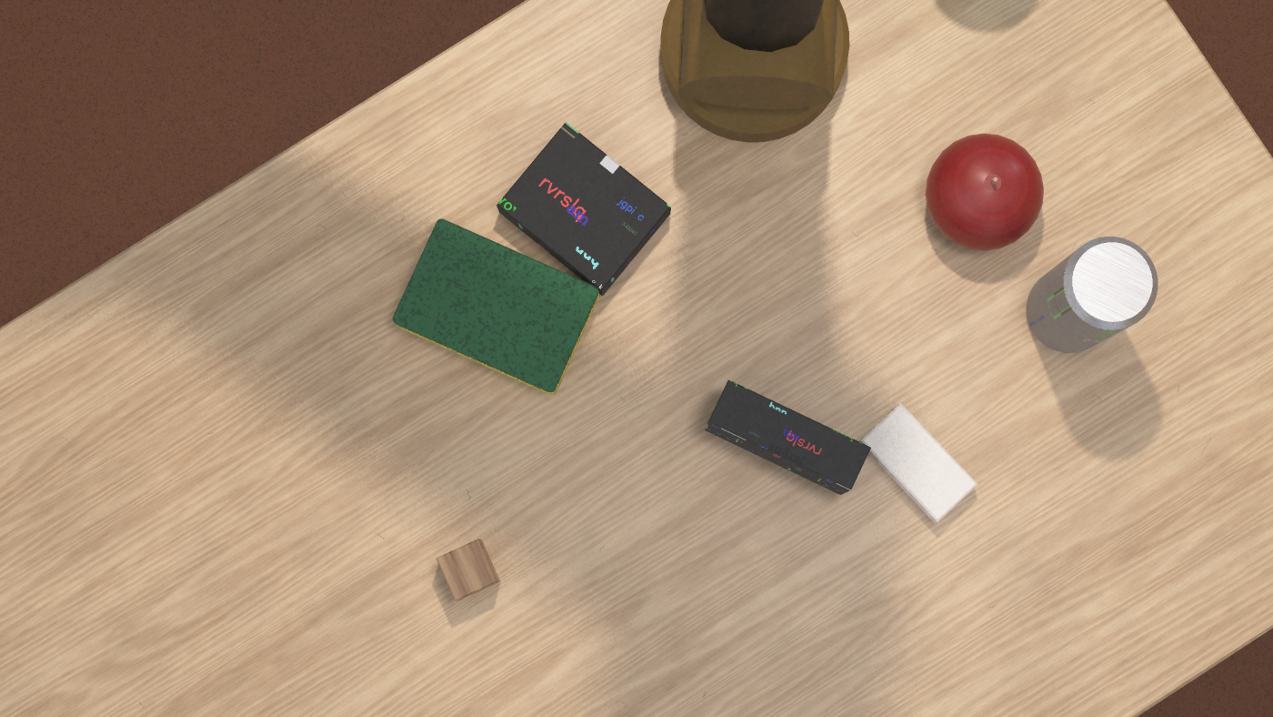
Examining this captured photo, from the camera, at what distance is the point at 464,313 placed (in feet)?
4.515

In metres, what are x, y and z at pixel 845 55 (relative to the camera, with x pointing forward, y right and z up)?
(1.385, 0.128, 0.185)

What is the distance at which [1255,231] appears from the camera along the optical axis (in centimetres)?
140.7

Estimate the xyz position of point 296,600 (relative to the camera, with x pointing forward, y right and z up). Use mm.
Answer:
(1385, -208, -148)

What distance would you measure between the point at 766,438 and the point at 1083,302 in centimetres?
19.8

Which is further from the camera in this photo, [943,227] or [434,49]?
[434,49]

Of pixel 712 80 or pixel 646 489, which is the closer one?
pixel 712 80

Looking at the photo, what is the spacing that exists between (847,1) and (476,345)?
1.046 feet

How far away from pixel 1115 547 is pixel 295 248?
0.538 metres

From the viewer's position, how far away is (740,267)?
1.405m

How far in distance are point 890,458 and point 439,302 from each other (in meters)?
0.290

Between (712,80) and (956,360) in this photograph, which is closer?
(712,80)

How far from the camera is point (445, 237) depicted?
54.36 inches

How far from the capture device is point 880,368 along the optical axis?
1399 mm

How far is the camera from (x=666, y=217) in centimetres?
140.6

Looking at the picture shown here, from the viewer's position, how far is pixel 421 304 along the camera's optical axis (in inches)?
54.20

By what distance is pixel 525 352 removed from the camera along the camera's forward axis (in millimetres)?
1374
